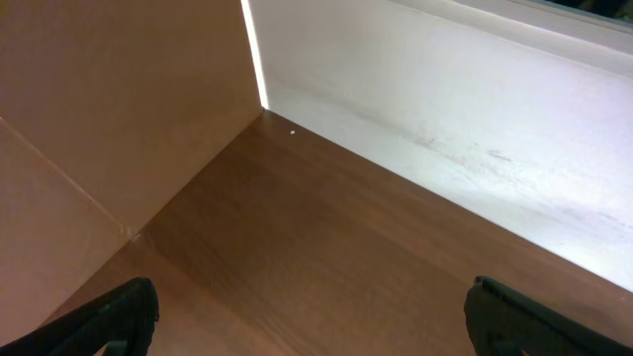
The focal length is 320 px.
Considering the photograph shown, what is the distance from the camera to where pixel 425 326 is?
54.7cm

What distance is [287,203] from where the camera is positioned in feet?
2.224

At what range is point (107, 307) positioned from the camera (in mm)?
77

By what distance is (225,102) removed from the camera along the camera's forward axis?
2.289 feet

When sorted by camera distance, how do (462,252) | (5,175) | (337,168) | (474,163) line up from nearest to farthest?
(5,175) < (474,163) < (462,252) < (337,168)

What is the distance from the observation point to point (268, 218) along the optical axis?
0.658m

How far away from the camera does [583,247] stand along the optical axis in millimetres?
573

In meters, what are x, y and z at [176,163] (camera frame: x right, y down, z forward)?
(-0.289, -0.031, 0.655)

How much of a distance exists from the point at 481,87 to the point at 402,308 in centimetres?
38.5

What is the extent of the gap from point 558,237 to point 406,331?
335 millimetres

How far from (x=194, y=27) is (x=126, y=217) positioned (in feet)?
1.217

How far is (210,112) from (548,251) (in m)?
0.737

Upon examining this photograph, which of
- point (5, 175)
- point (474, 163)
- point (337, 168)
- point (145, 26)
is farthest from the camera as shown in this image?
point (337, 168)

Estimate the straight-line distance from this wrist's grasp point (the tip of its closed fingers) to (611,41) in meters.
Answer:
0.451

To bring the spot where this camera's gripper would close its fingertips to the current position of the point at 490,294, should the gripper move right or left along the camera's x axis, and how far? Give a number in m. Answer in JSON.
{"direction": "right", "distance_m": 0.047}

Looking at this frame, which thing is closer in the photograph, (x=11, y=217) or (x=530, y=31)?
(x=530, y=31)

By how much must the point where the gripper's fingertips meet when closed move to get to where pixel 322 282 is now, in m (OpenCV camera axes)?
(0.010, 0.156, 0.492)

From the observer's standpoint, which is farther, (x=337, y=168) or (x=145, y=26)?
(x=337, y=168)

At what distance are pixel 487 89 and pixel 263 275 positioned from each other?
48.2cm

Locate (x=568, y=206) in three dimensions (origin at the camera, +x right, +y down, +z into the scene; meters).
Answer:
(0.417, 0.046, 0.530)

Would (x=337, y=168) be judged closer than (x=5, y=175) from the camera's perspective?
No

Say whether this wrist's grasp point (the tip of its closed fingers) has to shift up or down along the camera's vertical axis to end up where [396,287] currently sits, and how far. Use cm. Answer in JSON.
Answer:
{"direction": "down", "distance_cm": 16.4}

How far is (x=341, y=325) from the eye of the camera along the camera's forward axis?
0.547 metres

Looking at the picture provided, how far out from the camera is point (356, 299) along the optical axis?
0.571 metres

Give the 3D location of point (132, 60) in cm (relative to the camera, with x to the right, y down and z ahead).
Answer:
(-28.6, -18.1, 48.9)

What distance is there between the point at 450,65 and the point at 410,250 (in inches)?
13.49

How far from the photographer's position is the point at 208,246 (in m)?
0.623
